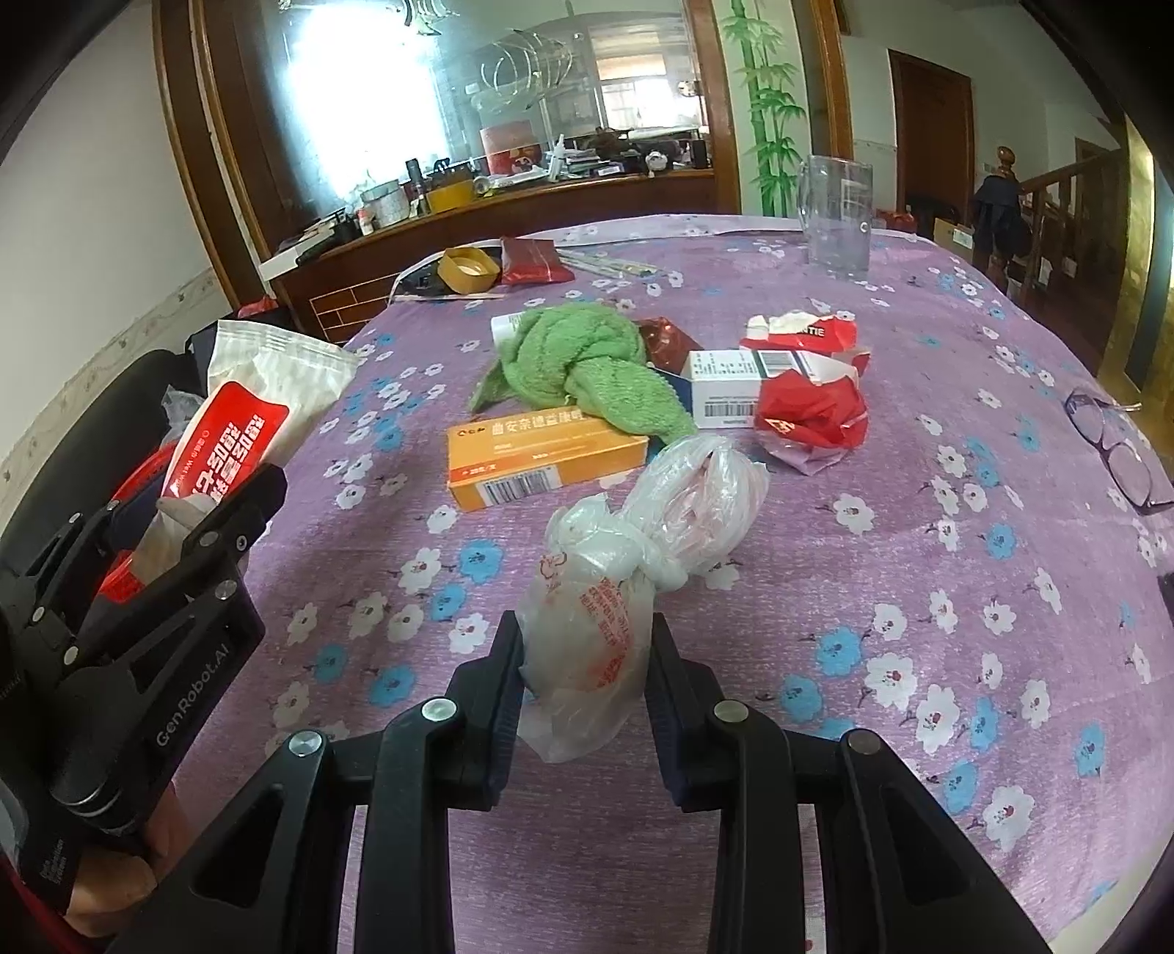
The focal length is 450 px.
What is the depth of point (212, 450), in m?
0.13
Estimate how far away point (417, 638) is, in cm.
19.1
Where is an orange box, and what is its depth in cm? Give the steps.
Pixel: (544, 463)
Edge pixels: (447, 472), (624, 432)
Span in the image = √((624 − 447)² + (472 − 432)²) = 181 px
Real span ≈ 9.4 cm
Distance from the camera = focal length × real span / span in the image = 450 × 9.4 / 181 = 23.4 cm
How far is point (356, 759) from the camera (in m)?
0.07
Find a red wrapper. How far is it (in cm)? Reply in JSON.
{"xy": [808, 419], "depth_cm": 19.2}
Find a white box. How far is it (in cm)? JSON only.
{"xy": [734, 382], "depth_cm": 23.0}
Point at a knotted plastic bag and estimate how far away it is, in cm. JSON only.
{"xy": [624, 558], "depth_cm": 10.5}
